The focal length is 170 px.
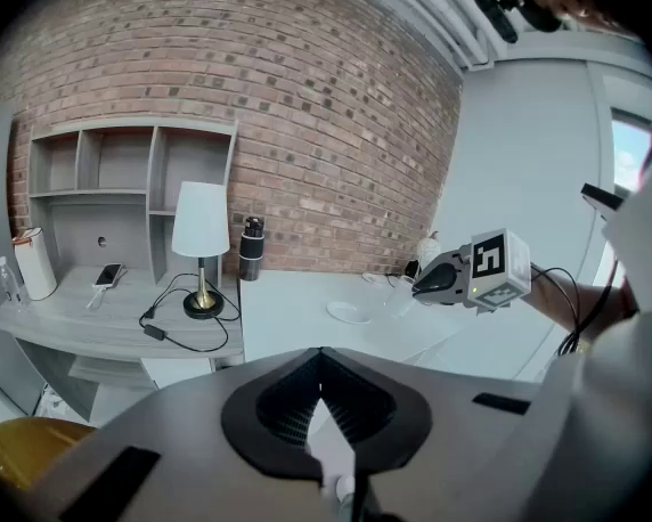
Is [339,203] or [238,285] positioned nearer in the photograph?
[238,285]

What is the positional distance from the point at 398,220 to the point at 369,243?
0.260m

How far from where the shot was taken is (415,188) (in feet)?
3.383

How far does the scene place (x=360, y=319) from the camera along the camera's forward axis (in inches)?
24.39

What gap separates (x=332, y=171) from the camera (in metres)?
0.754

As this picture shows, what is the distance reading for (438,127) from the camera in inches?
35.96

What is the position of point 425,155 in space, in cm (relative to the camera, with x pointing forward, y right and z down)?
(96.0, 66.3, -70.0)

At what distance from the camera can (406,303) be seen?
32.6 centimetres

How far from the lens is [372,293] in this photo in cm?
87.0

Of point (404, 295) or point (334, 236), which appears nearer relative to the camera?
point (404, 295)

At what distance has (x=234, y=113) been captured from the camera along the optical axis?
485 mm

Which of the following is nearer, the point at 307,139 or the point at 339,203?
the point at 307,139

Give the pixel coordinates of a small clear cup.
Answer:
(399, 299)

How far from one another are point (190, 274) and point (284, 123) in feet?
2.388

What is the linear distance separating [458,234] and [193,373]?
161.3 centimetres

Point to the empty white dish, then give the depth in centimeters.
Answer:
(350,311), 66.0 centimeters

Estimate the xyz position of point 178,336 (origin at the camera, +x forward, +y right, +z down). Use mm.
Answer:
(342, -387, 199)

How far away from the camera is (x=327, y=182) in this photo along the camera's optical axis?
2.520 feet

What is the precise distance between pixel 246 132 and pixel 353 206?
602mm
